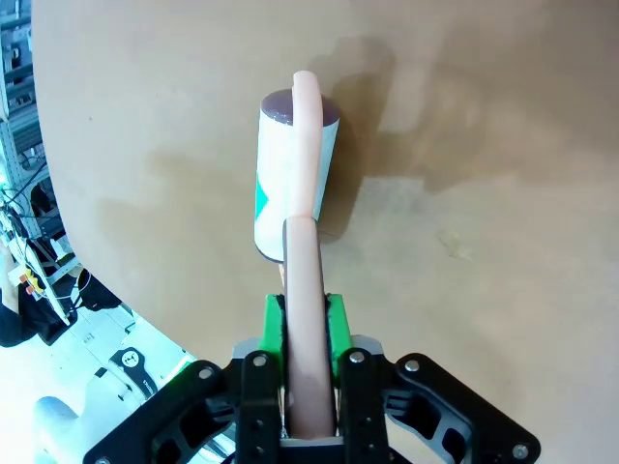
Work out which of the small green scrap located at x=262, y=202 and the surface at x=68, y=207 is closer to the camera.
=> The small green scrap located at x=262, y=202 is the nearer one.
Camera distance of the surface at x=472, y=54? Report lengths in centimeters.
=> Looks like 14.5 centimeters.
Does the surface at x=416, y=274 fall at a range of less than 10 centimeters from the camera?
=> No
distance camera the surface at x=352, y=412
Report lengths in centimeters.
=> 8.6 centimeters from the camera.
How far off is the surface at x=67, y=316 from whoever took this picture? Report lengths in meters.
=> Maybe 1.568 meters.
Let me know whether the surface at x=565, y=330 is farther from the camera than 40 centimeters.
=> No
